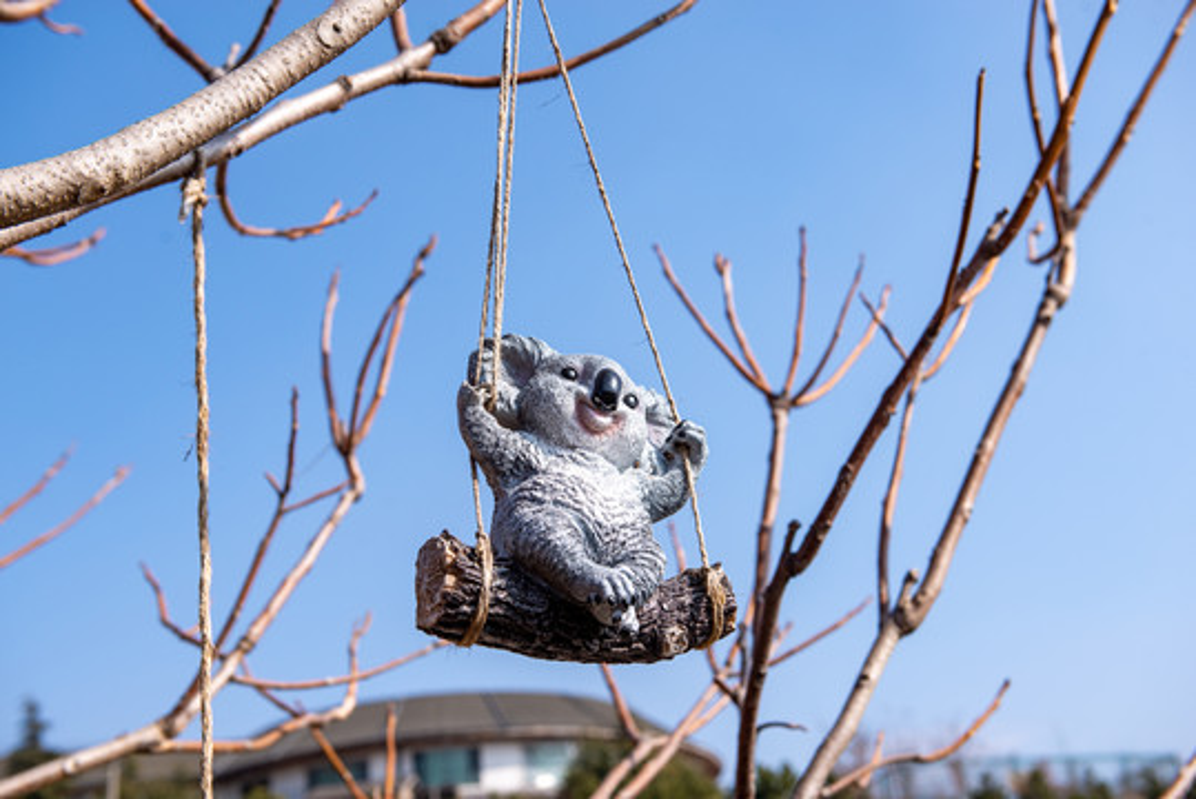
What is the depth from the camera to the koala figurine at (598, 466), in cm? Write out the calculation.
Edges: (460, 387), (700, 472)
Actual span across the line of sight ≈ 13.2 cm
Span in pixels = √((700 - 460)² + (472 - 387)²) = 255 px
Focal length ≈ 2000 px
Distance = focal length × actual span / span in pixels = 2000 × 13.2 / 255 = 103.5 cm
